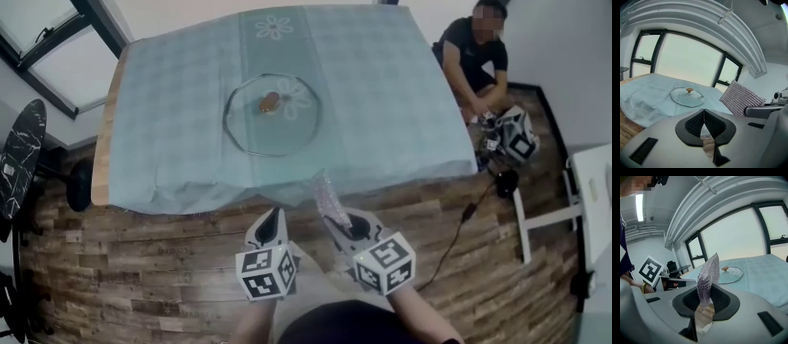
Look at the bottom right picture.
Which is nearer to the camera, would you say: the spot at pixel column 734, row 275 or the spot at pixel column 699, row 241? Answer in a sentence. Measured from the camera, the closer of the spot at pixel column 734, row 275 and the spot at pixel column 699, row 241 is the spot at pixel column 734, row 275.
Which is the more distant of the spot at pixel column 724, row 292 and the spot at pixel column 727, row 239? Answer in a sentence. Between the spot at pixel column 724, row 292 and the spot at pixel column 727, row 239, the object deeper in the scene is the spot at pixel column 727, row 239.
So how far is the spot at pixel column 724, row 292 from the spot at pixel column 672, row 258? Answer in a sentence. The vector from the spot at pixel column 724, row 292 to the spot at pixel column 672, row 258 has a length of 3.12 metres.
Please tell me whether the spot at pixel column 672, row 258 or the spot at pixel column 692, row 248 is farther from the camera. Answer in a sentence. Seen from the camera, of the spot at pixel column 672, row 258 and the spot at pixel column 692, row 248 the further one is the spot at pixel column 672, row 258.
